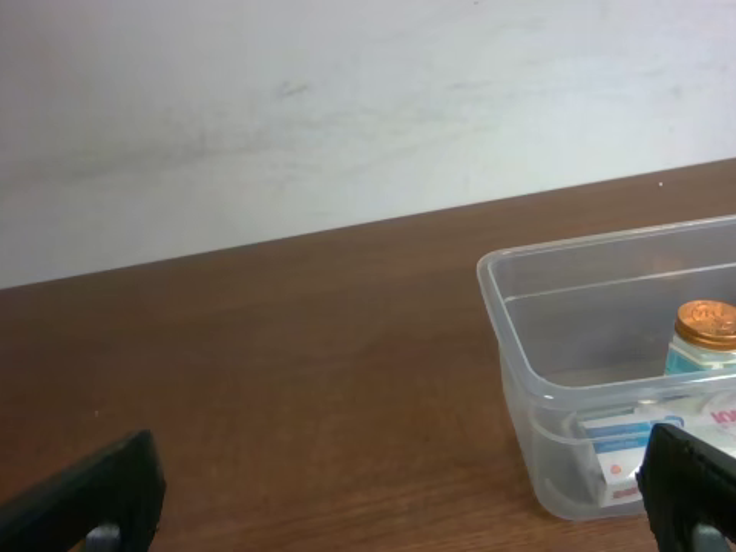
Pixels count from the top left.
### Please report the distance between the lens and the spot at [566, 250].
Roughly 30.5 centimetres.

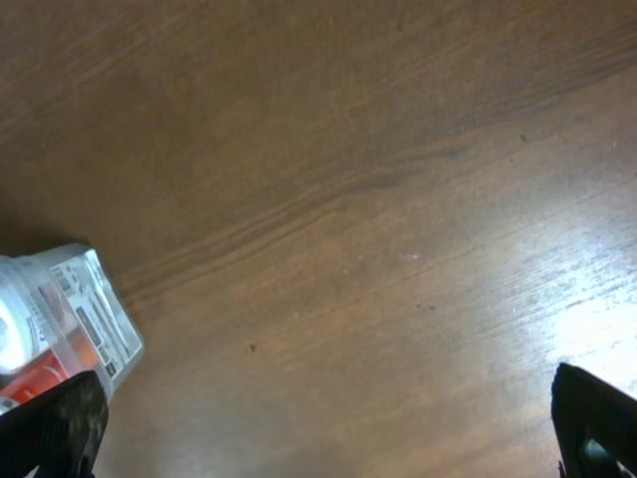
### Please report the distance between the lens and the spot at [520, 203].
Roughly 33.0 centimetres.

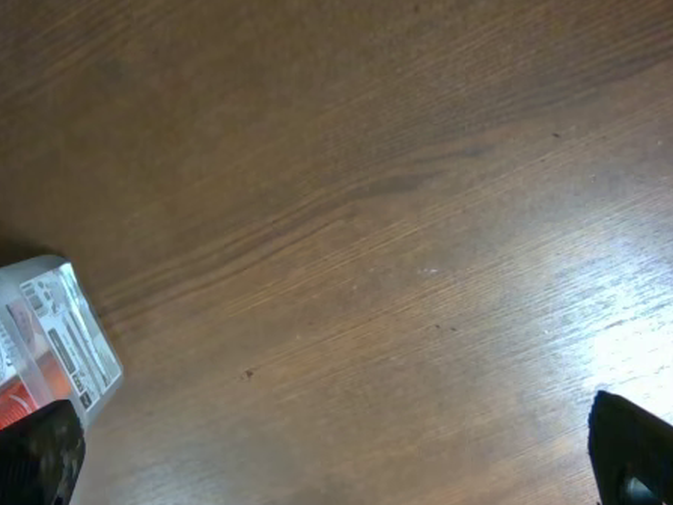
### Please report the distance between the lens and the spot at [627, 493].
Roughly 7.7 centimetres.

